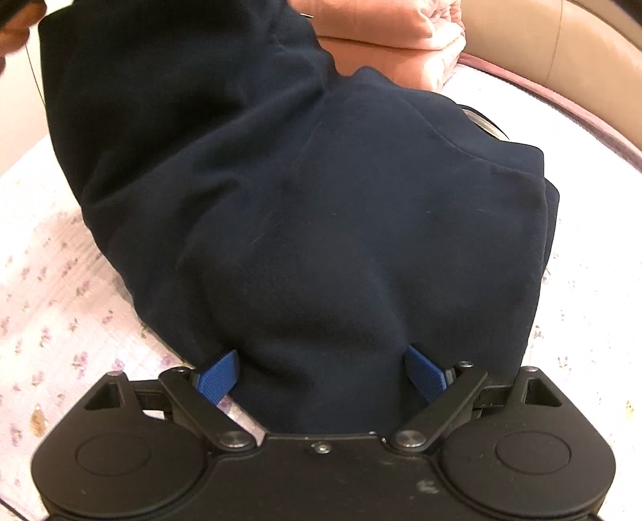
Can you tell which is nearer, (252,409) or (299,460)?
(299,460)

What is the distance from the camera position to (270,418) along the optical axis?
11.0 centimetres

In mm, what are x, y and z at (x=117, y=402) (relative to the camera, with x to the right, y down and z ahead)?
(-63, 38, 67)

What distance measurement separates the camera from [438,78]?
27.0 cm

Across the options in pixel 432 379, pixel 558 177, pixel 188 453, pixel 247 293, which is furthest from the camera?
pixel 558 177

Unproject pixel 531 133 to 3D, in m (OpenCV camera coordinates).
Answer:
(0.290, -0.205, 0.312)

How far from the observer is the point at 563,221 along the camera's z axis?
20.7 centimetres

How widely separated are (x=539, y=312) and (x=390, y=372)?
0.122m

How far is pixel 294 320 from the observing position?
0.115 m

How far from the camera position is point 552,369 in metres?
0.137

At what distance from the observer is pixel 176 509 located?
0.033 m

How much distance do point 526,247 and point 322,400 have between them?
12.1cm

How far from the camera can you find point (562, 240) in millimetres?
193

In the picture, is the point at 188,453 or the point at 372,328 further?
the point at 372,328

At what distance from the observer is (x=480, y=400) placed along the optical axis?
77mm

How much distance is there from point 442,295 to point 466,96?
0.403 meters

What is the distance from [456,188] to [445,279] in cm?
5.5
